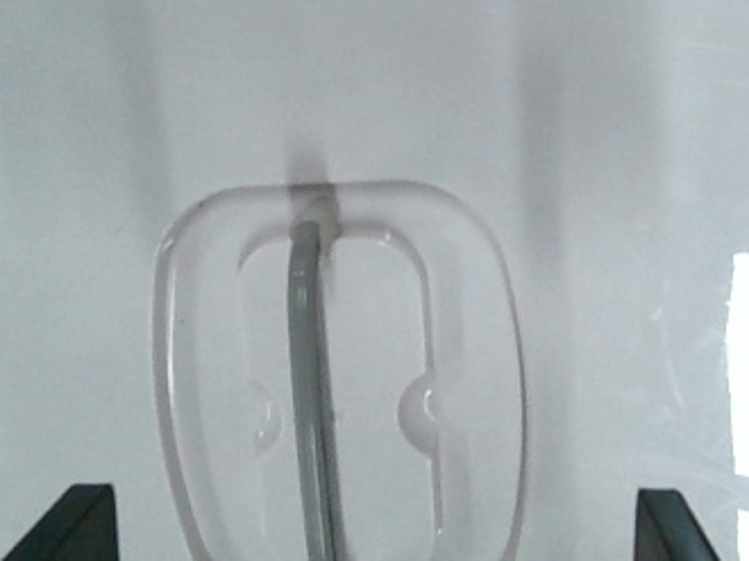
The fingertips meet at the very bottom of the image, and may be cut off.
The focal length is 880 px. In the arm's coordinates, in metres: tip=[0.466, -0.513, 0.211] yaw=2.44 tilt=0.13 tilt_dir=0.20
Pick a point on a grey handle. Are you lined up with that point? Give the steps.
Grey handle: at (312, 423)
Going straight down, the gripper lands at: (412, 395)
Gap right in the picture ≈ -0.023 m
Gap up in the picture ≈ -0.001 m
Picture right, in the arm's axes = (cos(yaw), sin(yaw)) = (cos(2.44), sin(2.44)) = (-0.764, 0.645)
Picture up, in the arm's axes = (-sin(yaw), cos(yaw)) = (-0.645, -0.764)
Move = gap right × picture right + gap up × picture up = -0.023 × (-0.764, 0.645) + (-0.001) × (-0.645, -0.764) = (0.018, -0.014) m
Goal = tip + move = (0.466, -0.513) + (0.018, -0.014) = (0.484, -0.527) m
Length of the move = √(0.018² + (-0.014)²) = 0.023 m
Lined up (within 0.02 m)? 0.023 ≥ 0.02, so no
